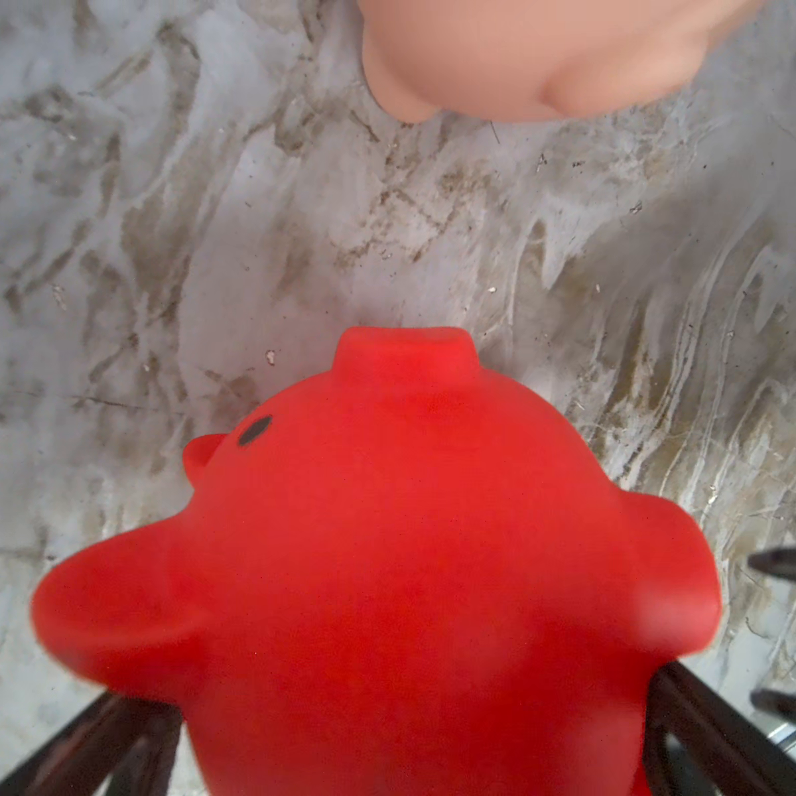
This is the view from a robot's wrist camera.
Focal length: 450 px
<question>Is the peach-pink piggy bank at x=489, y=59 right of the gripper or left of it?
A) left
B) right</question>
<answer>B</answer>
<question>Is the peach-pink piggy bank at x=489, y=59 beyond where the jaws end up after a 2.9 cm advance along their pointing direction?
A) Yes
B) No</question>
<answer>A</answer>
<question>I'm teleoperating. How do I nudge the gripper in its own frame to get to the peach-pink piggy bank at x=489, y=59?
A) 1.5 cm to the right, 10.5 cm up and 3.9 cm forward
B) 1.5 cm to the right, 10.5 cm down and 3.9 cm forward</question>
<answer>A</answer>
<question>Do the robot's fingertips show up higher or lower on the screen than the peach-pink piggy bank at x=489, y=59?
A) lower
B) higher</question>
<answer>A</answer>
